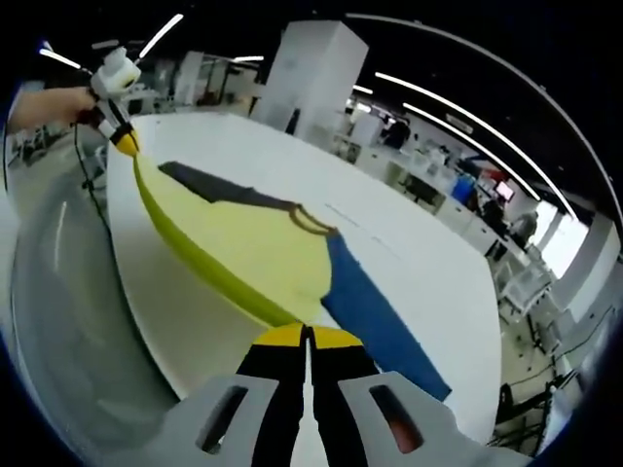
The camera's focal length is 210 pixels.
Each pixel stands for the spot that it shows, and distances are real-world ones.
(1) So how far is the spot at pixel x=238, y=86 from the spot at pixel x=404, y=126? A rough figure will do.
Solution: 453 centimeters
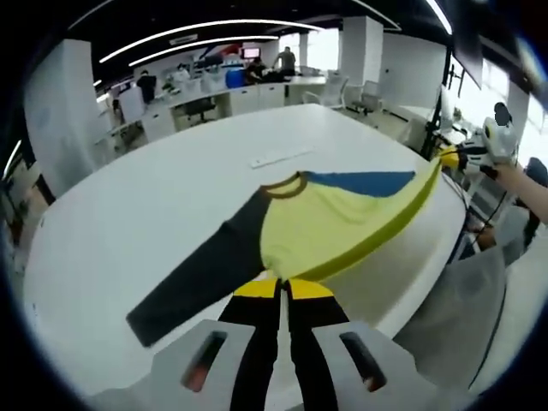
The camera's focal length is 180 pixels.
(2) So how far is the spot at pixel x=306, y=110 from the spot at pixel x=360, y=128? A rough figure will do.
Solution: 40 centimeters
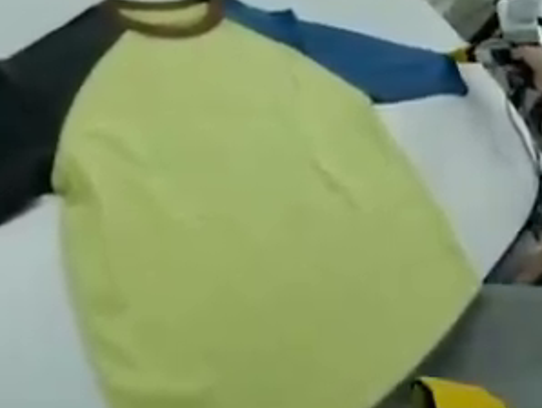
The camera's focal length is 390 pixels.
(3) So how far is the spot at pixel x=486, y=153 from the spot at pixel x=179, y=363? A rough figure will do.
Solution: 53 centimeters
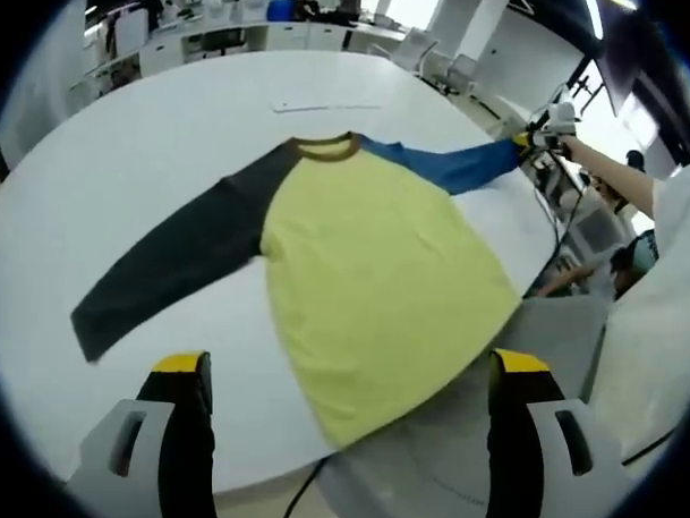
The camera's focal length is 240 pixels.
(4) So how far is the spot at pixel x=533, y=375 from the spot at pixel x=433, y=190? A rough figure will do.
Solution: 39 centimeters
